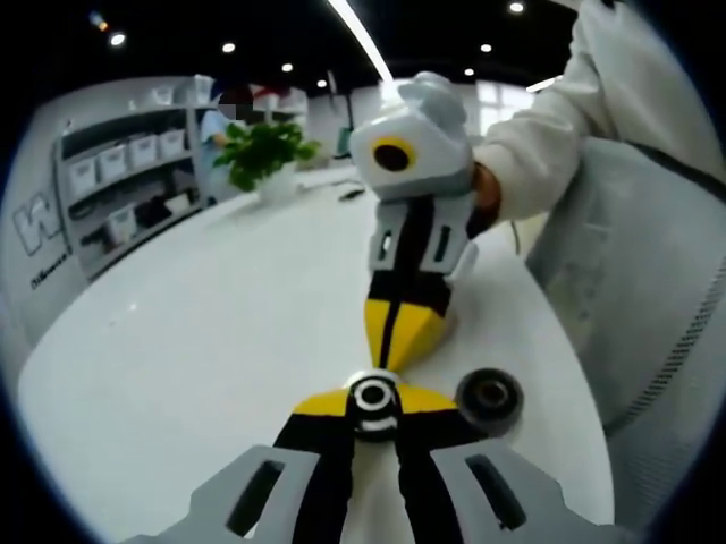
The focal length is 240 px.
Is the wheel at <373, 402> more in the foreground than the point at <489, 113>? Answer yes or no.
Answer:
Yes
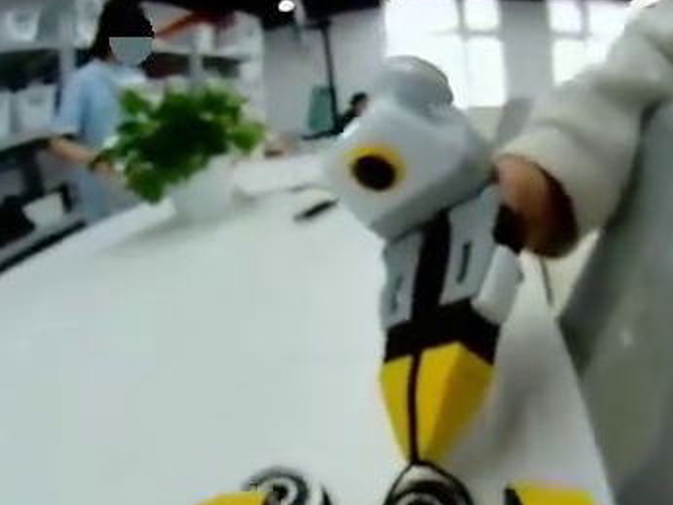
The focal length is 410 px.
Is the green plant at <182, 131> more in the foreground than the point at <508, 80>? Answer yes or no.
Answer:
Yes
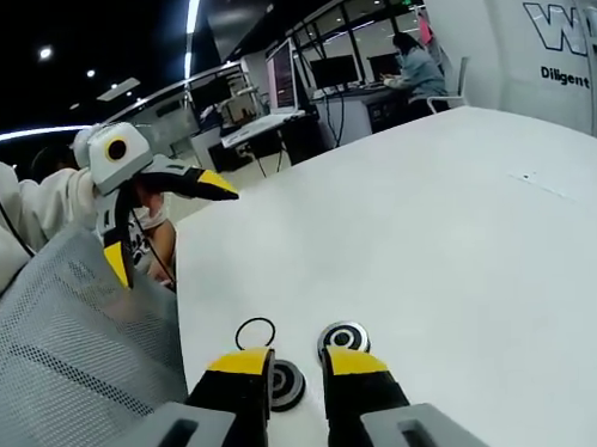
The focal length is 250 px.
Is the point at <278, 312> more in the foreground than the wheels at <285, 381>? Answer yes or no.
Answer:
No
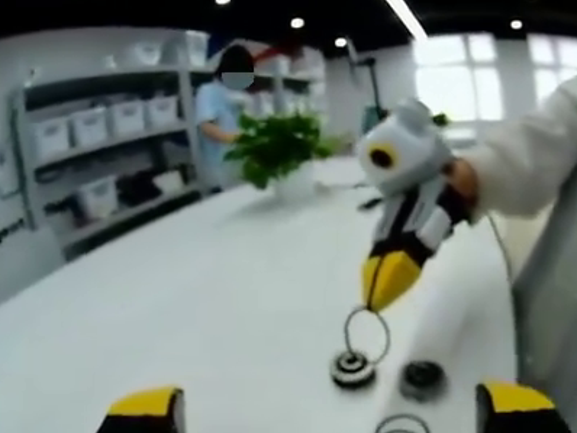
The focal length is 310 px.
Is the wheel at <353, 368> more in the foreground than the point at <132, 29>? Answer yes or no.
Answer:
Yes
